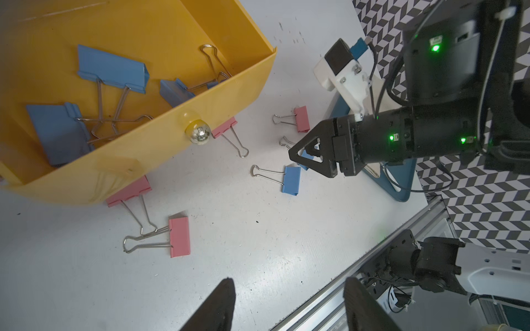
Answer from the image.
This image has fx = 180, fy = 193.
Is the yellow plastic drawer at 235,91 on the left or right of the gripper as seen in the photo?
Hmm, left.
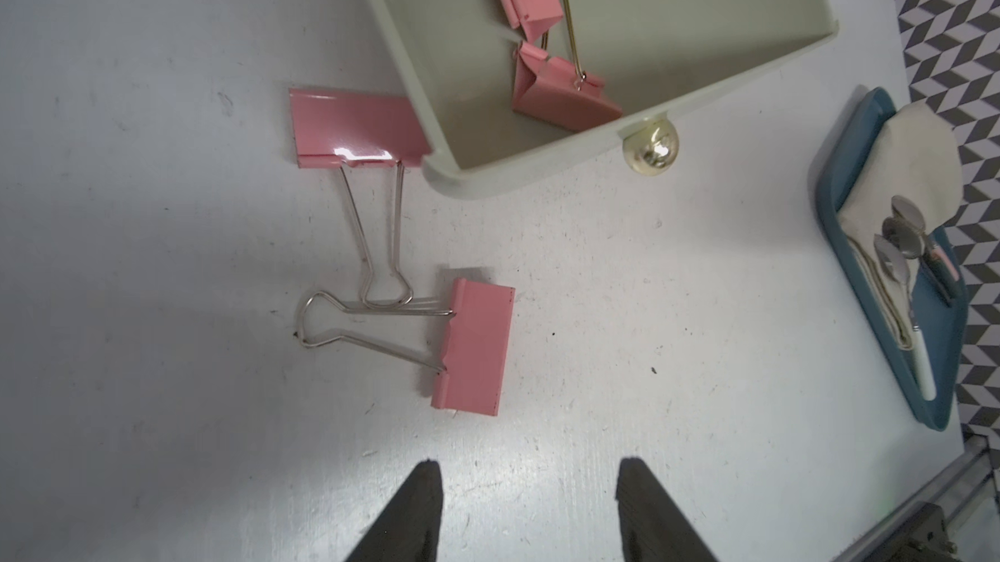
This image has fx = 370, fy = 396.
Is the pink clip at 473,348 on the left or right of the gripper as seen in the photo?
Hmm, left.
